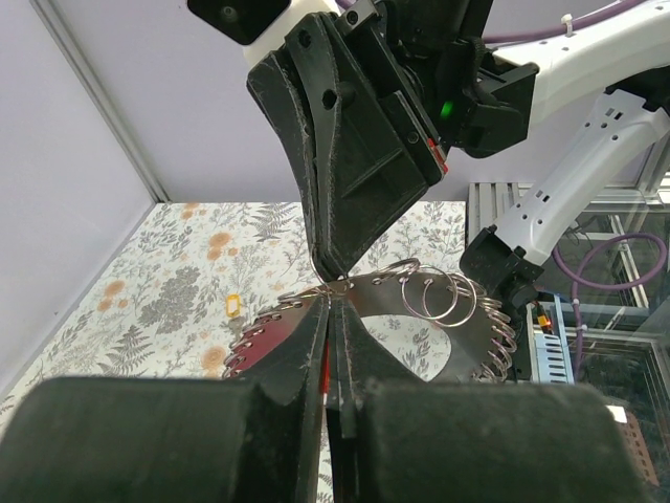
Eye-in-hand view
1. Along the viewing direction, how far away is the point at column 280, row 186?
around 91.7 centimetres
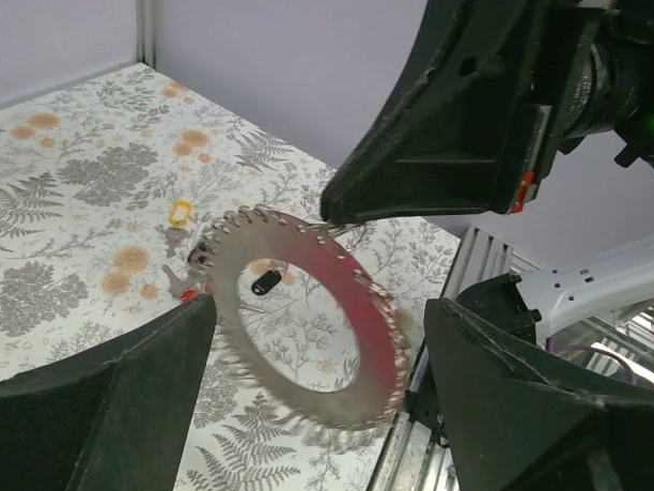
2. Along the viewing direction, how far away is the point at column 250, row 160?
around 70.9 centimetres
